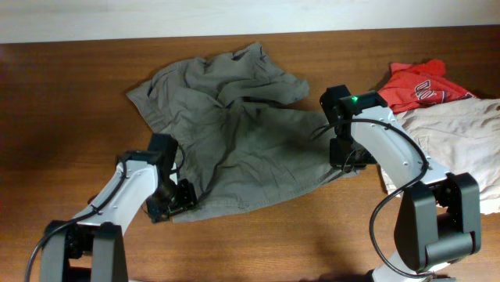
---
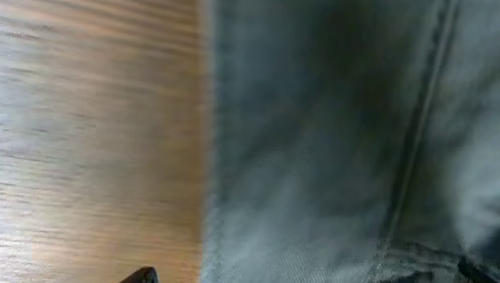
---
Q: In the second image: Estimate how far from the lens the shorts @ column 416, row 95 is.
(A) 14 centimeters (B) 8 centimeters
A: B
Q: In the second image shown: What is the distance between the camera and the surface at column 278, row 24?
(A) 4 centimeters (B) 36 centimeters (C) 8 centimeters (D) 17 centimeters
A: C
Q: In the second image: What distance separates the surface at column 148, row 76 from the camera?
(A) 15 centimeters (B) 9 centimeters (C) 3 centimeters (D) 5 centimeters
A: B
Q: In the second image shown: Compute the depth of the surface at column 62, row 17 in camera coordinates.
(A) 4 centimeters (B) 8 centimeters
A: B
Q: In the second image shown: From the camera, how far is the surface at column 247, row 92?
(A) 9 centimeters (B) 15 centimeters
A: A
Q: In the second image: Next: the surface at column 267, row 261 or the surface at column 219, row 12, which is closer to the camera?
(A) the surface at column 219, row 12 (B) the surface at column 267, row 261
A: A
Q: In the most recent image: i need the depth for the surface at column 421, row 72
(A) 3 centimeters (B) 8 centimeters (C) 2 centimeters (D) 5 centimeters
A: B
